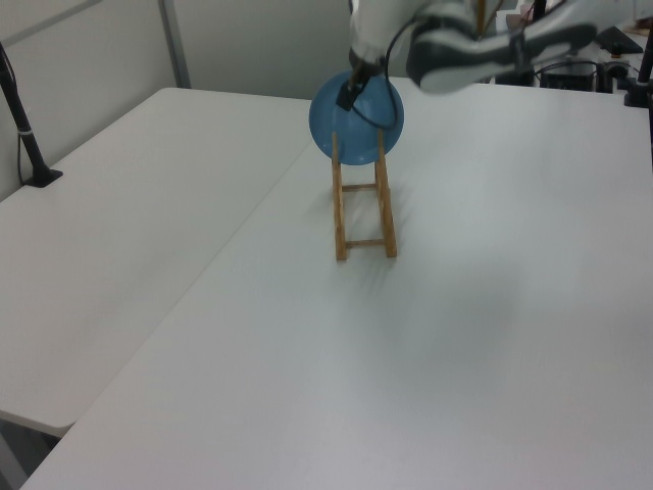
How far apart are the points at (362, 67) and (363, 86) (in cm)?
6.2
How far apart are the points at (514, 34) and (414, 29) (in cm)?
14.9
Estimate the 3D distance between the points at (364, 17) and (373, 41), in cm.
4.6
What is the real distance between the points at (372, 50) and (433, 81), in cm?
14.0
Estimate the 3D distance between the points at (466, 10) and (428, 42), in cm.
7.9
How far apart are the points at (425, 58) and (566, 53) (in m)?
0.20
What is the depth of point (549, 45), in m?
0.85
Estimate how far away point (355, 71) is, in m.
1.09
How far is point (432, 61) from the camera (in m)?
0.89
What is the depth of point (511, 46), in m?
0.86
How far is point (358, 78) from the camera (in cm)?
110.0
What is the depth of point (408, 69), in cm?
92.8
